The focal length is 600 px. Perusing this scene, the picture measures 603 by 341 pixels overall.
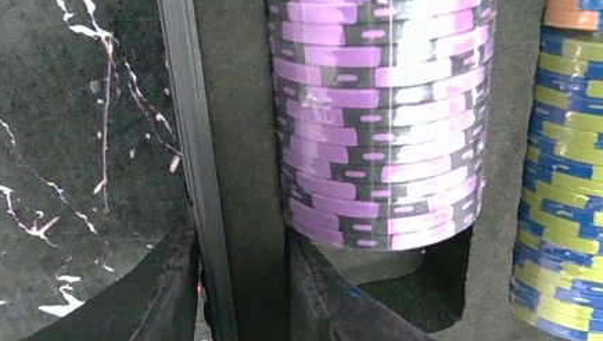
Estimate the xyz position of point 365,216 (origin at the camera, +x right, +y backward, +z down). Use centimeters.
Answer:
(1.1, -10.5, 0.8)

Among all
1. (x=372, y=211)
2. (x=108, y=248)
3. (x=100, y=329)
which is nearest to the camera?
(x=100, y=329)

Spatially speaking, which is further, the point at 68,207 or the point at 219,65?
the point at 68,207

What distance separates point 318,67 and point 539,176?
0.057 m

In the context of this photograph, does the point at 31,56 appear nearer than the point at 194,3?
No

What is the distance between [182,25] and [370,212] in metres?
0.045

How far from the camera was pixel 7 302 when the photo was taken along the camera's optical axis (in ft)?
0.548

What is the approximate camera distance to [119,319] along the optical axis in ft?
0.283

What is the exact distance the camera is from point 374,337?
0.082 meters

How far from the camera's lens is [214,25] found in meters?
0.102

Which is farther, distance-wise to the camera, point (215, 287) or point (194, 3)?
point (215, 287)

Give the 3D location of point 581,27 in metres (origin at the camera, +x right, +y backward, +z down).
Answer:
(0.049, -0.109, -0.025)

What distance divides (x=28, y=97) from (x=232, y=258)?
0.069 m

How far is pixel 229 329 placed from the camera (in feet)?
0.421

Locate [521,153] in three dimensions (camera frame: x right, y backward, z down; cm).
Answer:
(4.5, -12.7, -0.4)

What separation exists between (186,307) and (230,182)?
0.085ft

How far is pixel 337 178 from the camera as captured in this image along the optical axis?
104 mm

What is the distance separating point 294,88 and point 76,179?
0.083 metres

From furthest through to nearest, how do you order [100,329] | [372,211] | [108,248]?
[108,248] > [372,211] > [100,329]

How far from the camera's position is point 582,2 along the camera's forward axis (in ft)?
0.353

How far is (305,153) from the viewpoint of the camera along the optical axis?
0.106 m

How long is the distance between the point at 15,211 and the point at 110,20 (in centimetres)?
5.8

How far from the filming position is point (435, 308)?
0.148 meters
